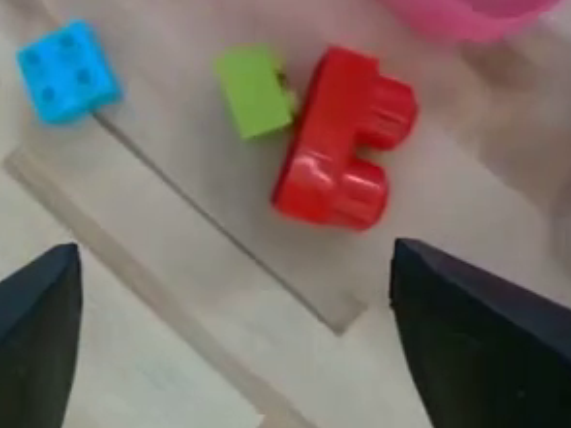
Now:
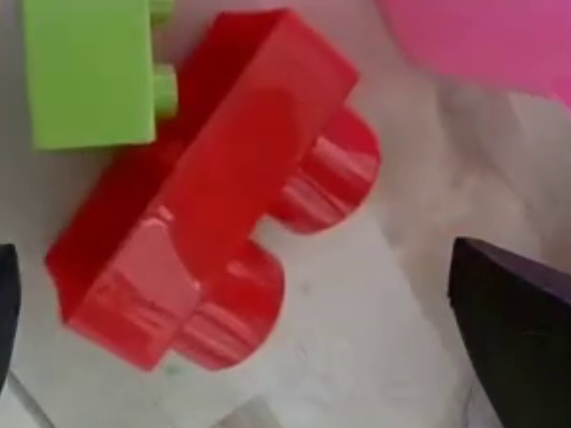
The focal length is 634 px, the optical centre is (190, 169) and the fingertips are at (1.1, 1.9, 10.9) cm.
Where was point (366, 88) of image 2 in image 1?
[414, 68]
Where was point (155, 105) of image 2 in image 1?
[287, 109]
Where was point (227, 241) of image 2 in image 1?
[339, 160]
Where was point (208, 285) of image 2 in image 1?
[339, 184]
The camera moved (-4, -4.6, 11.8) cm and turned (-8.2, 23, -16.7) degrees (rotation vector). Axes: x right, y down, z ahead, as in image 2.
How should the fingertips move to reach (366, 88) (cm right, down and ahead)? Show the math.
Same point in image 1: (414, 68)
Lens distortion: small
Without the rotation = (414, 68) rotated by (8.2, -23, 16.7) degrees = (188, 13)
Disparity in x = 188 − 366 = -178 px
Pixels from centre = 188 − 190 = -2 px
Depth = (focal length × move right − pixels from centre × move ahead) ÷ disparity = (634 × (-4) − (-2) × 11.8) ÷ (-178) = (-2536 − (-23.6)) ÷ (-178) = -2512.4 ÷ (-178) = 14.1 cm
Right of the camera = (x − centre x) × depth ÷ focal length = (366 − 190) × 14.1 ÷ 634 = 3.9 cm
Down from the camera = (y − centre y) × depth ÷ focal length = (88 − 169) × 14.1 ÷ 634 = -1.8 cm
From the fingertips = (right, down, depth) − fingertips = (3.9, -1.8, 14.1) − (1.1, 1.9, 10.9) = (2.8, -3.7, 3.2) cm
Would closing now pinch that exact spot? no
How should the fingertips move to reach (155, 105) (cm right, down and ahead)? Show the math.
Same point in image 1: (287, 109)
Lens distortion: small
Without the rotation = (287, 109) rotated by (8.2, -23, 16.7) degrees = (59, 8)
Disparity in y = 8 − 105 = -97 px
Pixels from centre = 8 − 169 = -161 px
Depth = (focal length × move down − pixels from centre × move ahead) ÷ disparity = (634 × (-4.6) − (-161) × 11.8) ÷ (-97) = (-2916.4 − (-1899.8)) ÷ (-97) = -1016.6 ÷ (-97) = 10.5 cm
Right of the camera = (x − centre x) × depth ÷ focal length = (155 − 190) × 10.5 ÷ 634 = -0.6 cm
Down from the camera = (y − centre y) × depth ÷ focal length = (105 − 169) × 10.5 ÷ 634 = -1.1 cm
From the fingertips = (right, down, depth) − fingertips = (-0.6, -1.1, 10.5) − (1.1, 1.9, 10.9) = (-1.7, -3.0, -0.4) cm
Would closing now pinch that exact spot? no
